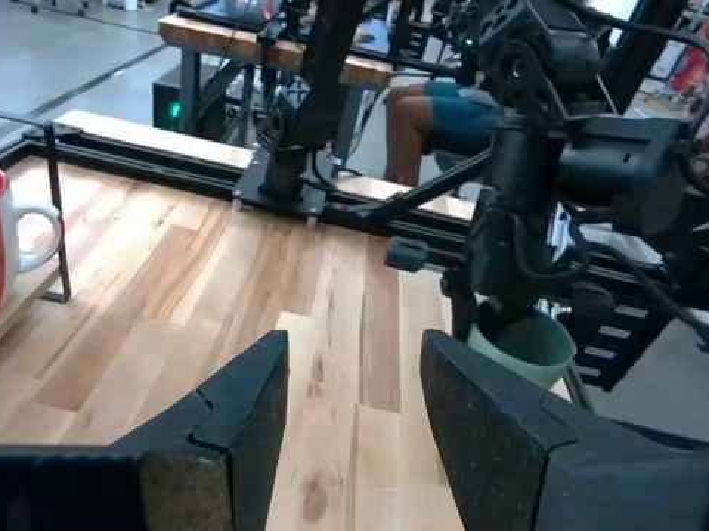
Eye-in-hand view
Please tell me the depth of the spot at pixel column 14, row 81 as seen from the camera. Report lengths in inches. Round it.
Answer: 121 inches.
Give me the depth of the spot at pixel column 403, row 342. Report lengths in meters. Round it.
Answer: 0.52 meters.
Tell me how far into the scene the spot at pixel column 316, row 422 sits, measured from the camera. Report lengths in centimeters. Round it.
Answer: 41 centimeters.
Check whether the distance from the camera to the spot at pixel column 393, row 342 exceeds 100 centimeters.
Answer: Nope.
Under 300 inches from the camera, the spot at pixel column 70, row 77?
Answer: Yep.
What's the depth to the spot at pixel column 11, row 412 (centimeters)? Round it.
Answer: 35 centimeters.
